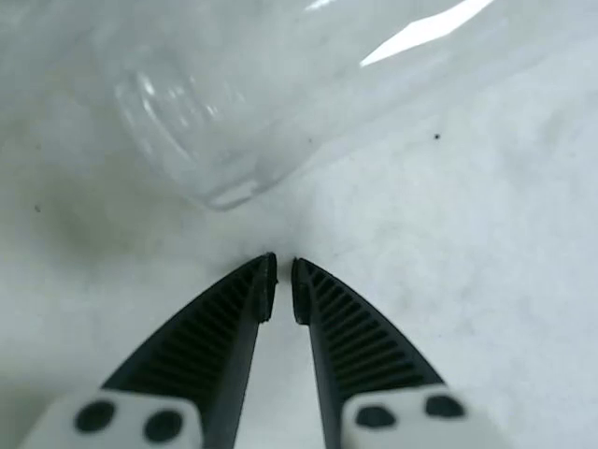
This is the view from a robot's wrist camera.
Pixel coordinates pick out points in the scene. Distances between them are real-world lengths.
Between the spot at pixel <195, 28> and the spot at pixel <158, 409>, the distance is 95 millimeters.
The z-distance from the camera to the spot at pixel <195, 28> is 115 millimeters.
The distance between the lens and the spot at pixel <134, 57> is 118 millimeters.
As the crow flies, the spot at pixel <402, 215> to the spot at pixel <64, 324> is 126 millimeters.
